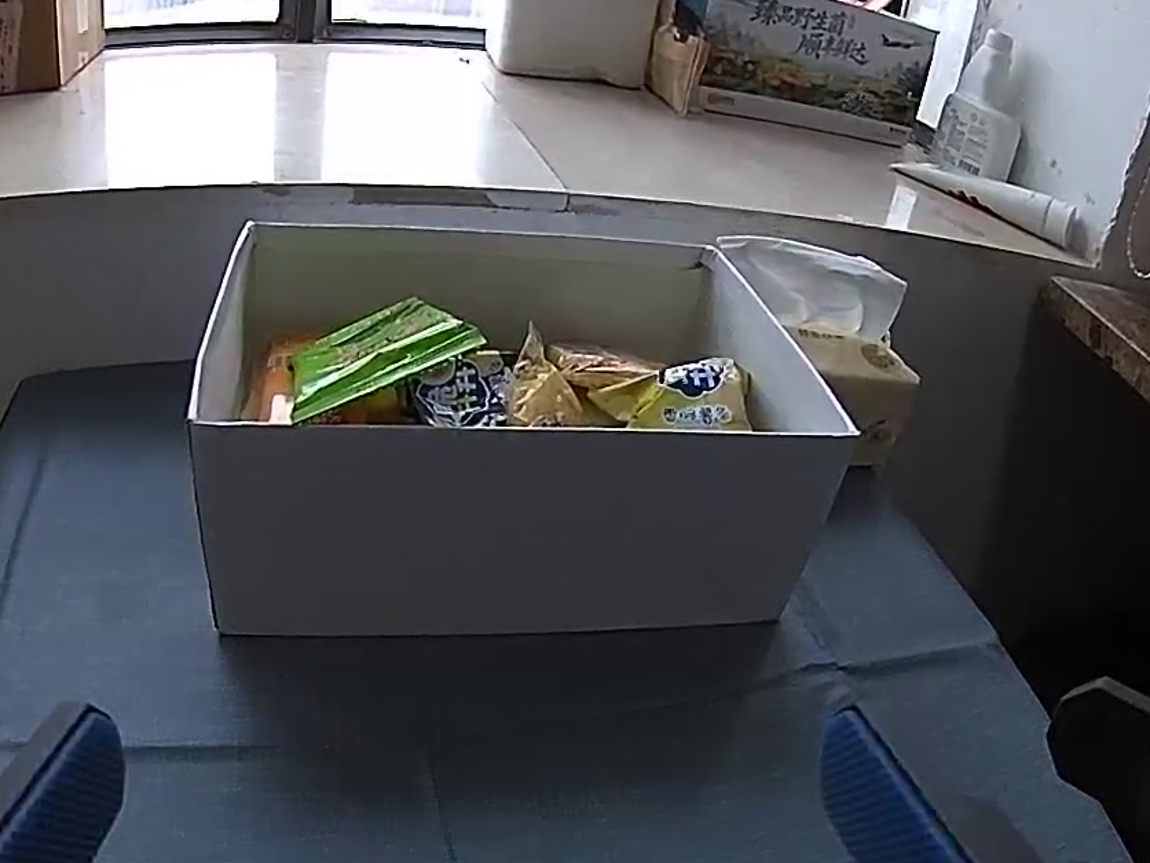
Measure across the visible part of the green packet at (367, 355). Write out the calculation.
Actual size ~ 7.1 cm
Edge pixels: (296, 388), (454, 317)
Size in the image = sqrt((454 - 296)**2 + (388 - 317)**2) = 173 px
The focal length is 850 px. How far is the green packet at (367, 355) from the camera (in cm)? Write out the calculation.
Distance from the camera = focal length * actual size / size in the image = 850 * 7.1 / 173 = 34.9 cm
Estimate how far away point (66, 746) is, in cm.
9.6
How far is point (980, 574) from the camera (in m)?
0.895
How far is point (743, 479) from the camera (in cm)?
35.7
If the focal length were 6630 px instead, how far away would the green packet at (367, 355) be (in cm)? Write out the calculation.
Distance from the camera = focal length * actual size / size in the image = 6630 * 7.1 / 173 = 272.1 cm
